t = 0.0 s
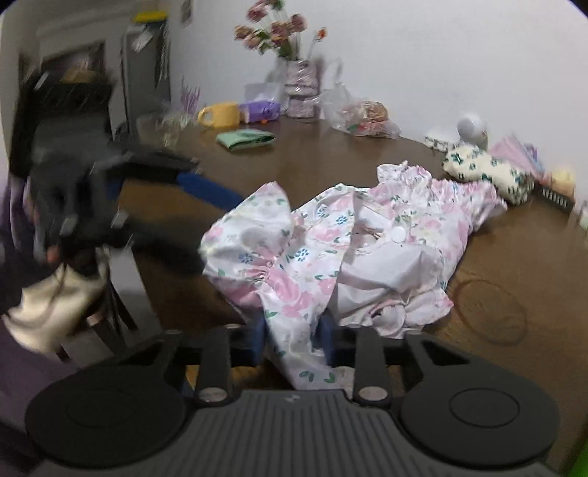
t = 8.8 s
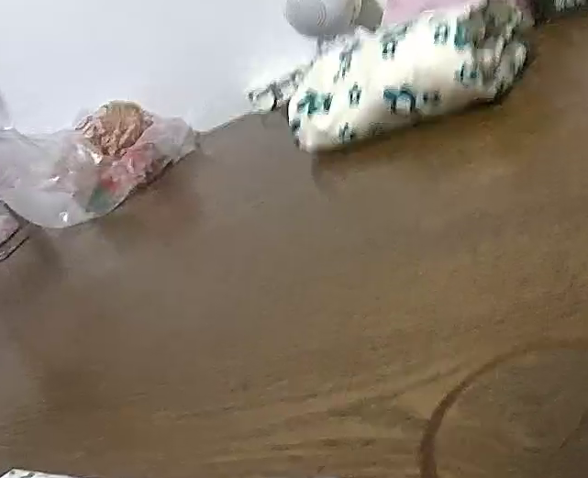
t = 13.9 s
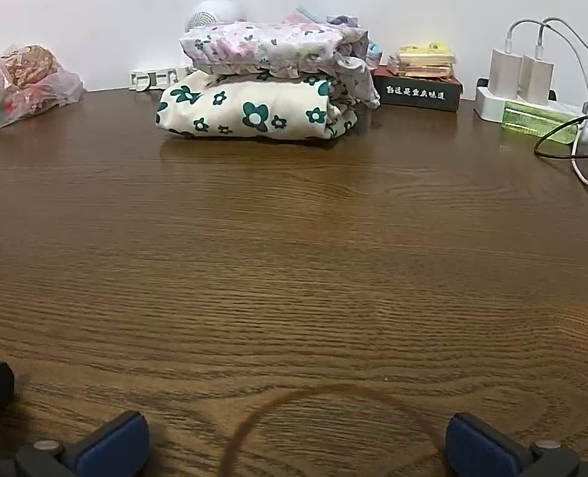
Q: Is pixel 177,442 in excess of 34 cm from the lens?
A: no
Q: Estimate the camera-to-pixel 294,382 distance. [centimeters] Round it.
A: 17 cm from the camera.
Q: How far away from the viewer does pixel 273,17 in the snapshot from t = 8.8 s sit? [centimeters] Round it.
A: 78 cm or so.
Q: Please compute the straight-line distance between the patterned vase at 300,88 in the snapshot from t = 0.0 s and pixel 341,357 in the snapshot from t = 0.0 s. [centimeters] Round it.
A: ~107 cm
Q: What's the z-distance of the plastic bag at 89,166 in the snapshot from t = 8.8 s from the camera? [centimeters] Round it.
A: I'd say 77 cm.
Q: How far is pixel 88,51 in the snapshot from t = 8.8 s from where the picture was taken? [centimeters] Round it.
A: Pixel 88,51 in the snapshot from t = 8.8 s sits about 89 cm away.
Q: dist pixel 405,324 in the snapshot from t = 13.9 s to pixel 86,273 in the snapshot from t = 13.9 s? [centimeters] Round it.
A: 17 cm or so.
